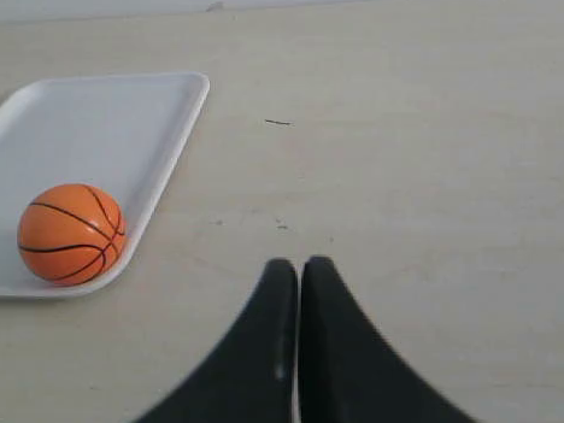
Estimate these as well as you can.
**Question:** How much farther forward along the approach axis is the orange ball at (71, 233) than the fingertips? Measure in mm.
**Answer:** ~199mm.

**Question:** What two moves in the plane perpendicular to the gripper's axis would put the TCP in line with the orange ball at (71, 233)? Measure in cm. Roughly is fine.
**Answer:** 13cm to the left; 9cm down.

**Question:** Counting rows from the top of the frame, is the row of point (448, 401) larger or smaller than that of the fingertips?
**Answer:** Larger.

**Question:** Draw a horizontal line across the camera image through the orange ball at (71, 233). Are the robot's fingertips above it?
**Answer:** No.

